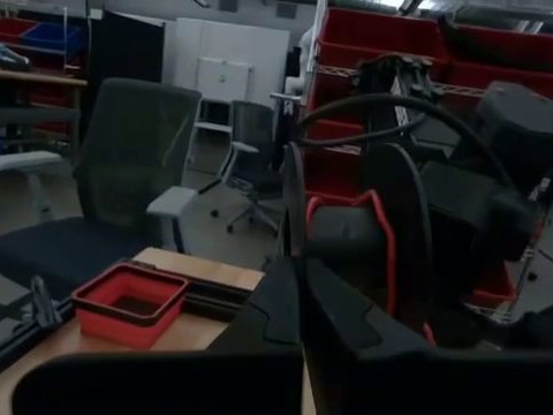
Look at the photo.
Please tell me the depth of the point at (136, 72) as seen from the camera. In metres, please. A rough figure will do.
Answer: 4.24
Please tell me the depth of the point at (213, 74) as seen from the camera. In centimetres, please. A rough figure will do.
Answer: 463
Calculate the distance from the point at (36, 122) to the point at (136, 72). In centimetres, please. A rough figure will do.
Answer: 143
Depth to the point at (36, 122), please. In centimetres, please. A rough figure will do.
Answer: 317
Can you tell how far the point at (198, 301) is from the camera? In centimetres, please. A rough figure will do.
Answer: 55
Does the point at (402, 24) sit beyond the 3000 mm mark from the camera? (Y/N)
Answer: N
